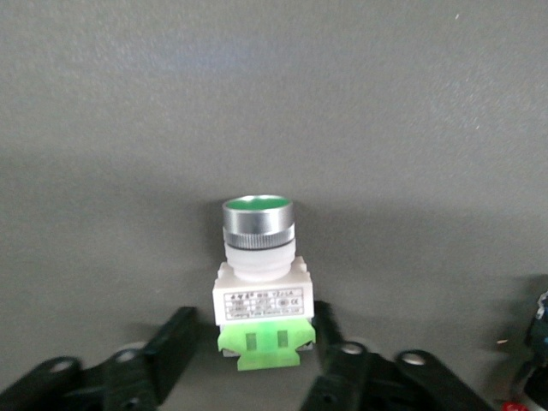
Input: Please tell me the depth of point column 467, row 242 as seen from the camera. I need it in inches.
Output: 6.1 inches
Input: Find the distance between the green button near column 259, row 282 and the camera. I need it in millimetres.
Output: 125 millimetres
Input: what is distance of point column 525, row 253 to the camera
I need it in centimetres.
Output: 15.8 centimetres
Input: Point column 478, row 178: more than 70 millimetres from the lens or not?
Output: yep
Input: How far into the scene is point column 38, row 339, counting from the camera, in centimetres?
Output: 15.1 centimetres
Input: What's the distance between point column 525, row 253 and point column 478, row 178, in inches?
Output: 1.8 inches
